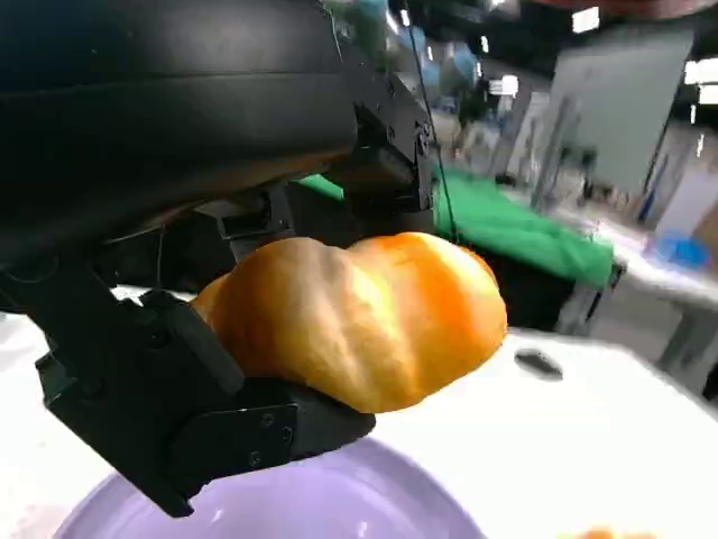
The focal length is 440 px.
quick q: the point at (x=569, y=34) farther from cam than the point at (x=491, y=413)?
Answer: yes
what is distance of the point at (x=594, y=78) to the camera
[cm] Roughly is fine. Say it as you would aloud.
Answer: one hundred sixteen centimetres
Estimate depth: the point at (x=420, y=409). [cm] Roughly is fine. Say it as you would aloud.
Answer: thirty-seven centimetres
